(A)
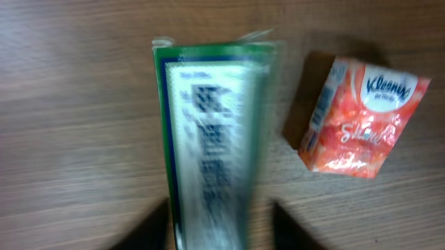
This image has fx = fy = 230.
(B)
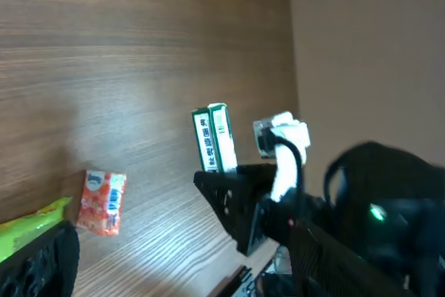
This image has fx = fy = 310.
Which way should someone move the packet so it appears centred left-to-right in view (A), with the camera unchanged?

Left

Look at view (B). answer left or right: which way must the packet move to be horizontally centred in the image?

Right

